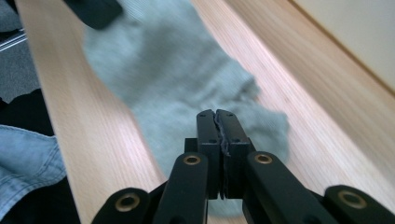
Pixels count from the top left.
<question>Tell me the distance from the camera to the point at (290,130). [cm]</question>
<answer>13.5</answer>
<question>How distant is the point at (64,51) from the point at (80,168) in cm?</question>
<answer>10.7</answer>
<question>Report the depth value at the point at (242,56). [cm]</question>
<answer>15.8</answer>
<question>What's the range from the camera to the point at (64,51) in cm?</question>
<answer>17.9</answer>
<question>Tell me: the point at (16,54) or the point at (80,168), which is nearer the camera?</question>
<answer>point at (80,168)</answer>
